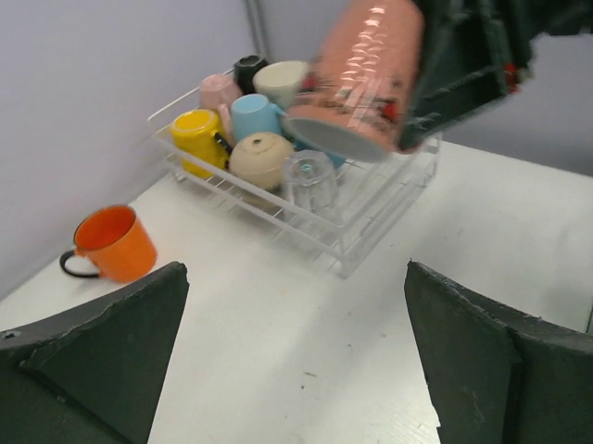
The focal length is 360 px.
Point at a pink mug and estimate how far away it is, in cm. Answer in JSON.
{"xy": [346, 111], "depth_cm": 19.5}
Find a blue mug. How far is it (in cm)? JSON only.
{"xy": [254, 115], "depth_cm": 55.0}
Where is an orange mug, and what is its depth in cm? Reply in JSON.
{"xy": [107, 231], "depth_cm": 54.5}
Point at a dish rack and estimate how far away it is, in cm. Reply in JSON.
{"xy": [377, 191], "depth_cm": 55.7}
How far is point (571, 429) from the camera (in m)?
0.063
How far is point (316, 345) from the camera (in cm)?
43.7
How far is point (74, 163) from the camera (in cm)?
59.8
